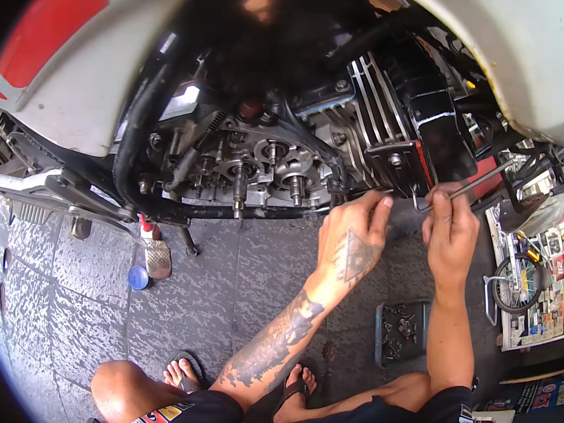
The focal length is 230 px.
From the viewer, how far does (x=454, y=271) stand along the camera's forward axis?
18.7cm

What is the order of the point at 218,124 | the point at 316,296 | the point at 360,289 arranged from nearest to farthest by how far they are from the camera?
the point at 218,124
the point at 316,296
the point at 360,289

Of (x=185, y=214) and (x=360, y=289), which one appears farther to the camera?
(x=360, y=289)

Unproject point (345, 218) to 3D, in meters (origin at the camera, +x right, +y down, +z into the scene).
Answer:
(0.068, 0.007, 0.235)

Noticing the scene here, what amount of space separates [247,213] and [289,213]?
7.3 centimetres

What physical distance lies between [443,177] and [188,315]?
0.629 metres

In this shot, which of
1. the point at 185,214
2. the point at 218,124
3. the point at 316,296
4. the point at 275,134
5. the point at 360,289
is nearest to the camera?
the point at 218,124

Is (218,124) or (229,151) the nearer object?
(218,124)

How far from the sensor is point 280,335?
0.233m

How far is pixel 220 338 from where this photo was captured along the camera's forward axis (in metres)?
0.534

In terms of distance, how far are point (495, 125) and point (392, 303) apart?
754mm

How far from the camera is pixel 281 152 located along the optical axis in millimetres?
256

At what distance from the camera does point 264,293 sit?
62.8 cm

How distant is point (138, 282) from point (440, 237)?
2.016ft

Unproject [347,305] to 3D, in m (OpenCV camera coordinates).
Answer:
(0.214, 0.323, 0.707)

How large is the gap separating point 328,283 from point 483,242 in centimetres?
203.5

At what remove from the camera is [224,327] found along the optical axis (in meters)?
0.550

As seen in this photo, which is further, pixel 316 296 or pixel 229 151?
pixel 229 151

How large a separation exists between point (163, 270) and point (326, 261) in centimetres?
23.2

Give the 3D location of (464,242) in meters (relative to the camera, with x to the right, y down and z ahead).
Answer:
(0.185, 0.033, 0.175)

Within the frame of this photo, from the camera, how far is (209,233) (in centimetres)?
63.2

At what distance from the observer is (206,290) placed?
571mm

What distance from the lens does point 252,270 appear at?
0.639 m
